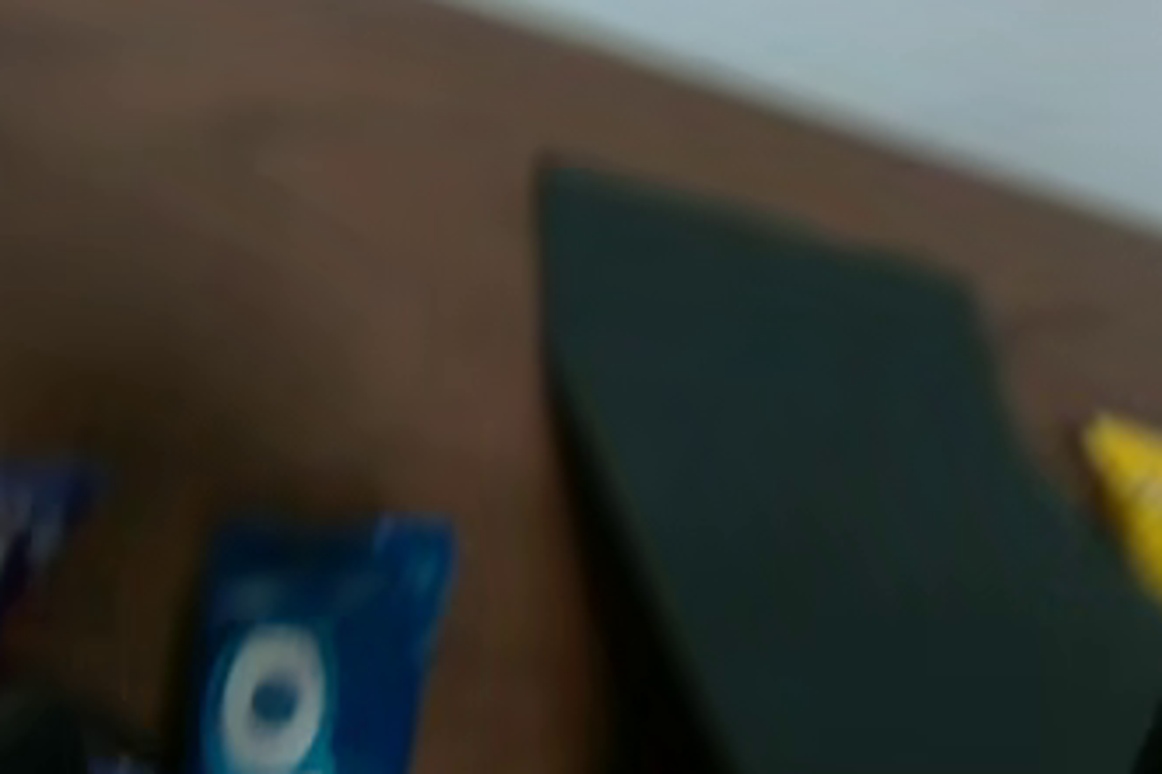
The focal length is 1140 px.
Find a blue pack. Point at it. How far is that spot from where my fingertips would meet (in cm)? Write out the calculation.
Where the fingertips would meet: at (589, 756), depth ≈ 9.5 cm
Blue pack: at (323, 597), depth ≈ 23.8 cm
Ahead = object depth − fingertip depth = 23.8 − 9.5 = 14.3 cm
Right of the fingertips ≈ -5.7 cm
Down from the fingertips ≈ 1.7 cm
Distance = √(ahead² + right² + down²) = √(14.3² + (-5.7)² + 1.7²) = 15.5 cm
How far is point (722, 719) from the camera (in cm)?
22.9
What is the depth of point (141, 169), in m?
0.315
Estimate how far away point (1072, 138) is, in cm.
54.9
